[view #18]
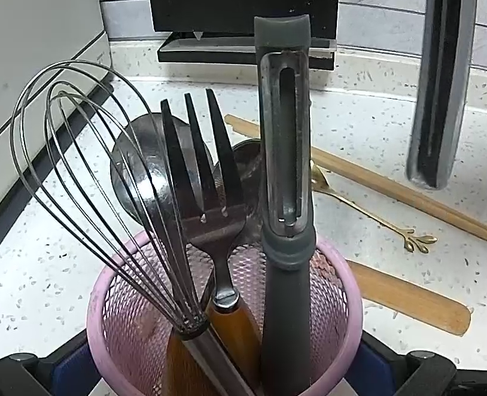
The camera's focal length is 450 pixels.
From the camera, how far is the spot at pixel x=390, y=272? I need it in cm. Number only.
20.8

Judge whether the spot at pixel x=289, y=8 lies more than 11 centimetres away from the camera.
yes

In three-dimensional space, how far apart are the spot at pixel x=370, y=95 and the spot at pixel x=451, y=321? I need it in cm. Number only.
19.5

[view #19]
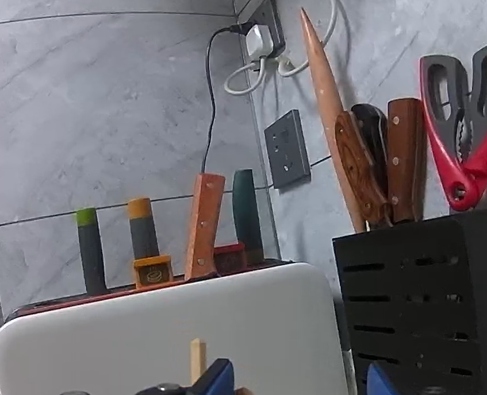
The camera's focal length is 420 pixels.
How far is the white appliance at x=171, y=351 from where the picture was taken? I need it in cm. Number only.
39.4

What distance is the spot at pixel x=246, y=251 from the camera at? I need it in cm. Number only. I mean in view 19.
50.3

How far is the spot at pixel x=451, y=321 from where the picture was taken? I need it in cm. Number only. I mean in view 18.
18.3

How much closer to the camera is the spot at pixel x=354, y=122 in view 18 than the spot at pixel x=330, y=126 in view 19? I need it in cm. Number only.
9.1

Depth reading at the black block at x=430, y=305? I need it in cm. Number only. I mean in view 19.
30.0

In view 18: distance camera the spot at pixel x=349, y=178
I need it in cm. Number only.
26.8

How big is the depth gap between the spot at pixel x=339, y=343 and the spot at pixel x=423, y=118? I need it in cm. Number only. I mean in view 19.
11.2

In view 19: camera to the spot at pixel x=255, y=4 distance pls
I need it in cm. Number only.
62.2

